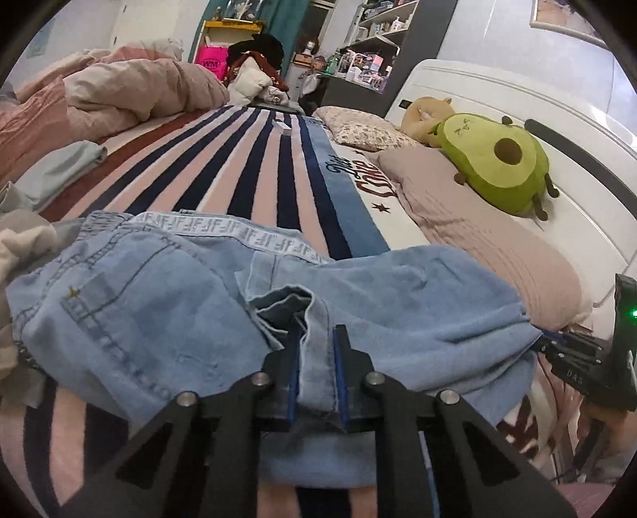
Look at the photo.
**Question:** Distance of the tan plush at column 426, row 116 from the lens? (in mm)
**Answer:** 826 mm

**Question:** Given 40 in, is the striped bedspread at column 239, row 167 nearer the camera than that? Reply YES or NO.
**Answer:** YES

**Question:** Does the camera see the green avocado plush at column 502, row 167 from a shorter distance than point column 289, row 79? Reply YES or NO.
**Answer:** YES

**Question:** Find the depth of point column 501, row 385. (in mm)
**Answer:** 144 mm

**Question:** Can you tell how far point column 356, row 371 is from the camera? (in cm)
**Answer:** 8.6 cm

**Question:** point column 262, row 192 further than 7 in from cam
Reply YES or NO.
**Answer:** YES

